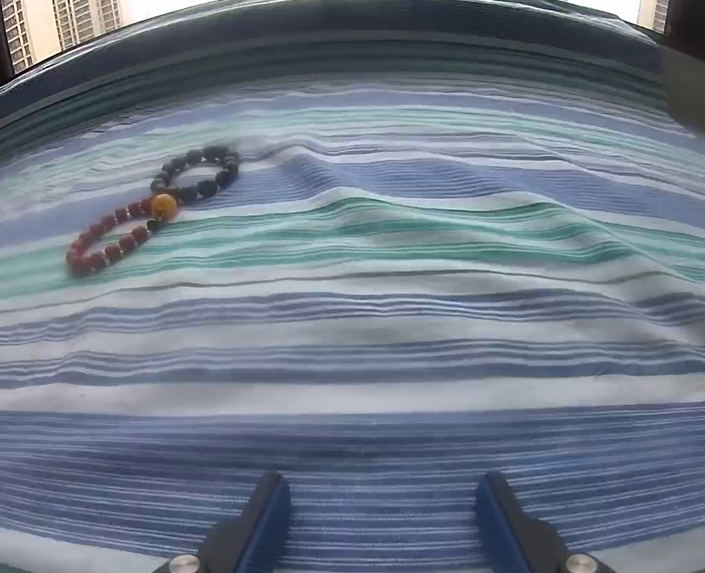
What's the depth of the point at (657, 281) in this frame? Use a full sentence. The estimated depth of the point at (657, 281) from the camera is 17.7 centimetres.
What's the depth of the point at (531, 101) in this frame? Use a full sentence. The estimated depth of the point at (531, 101) from the camera is 43.5 centimetres.
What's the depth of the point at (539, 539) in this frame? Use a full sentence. The estimated depth of the point at (539, 539) from the camera is 7.3 centimetres.
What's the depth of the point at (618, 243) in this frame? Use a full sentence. The estimated depth of the point at (618, 243) from the camera is 20.2 centimetres.
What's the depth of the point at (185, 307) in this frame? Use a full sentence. The estimated depth of the point at (185, 307) from the camera is 18.4 centimetres.
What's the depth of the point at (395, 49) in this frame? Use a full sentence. The estimated depth of the point at (395, 49) from the camera is 50.4 centimetres.
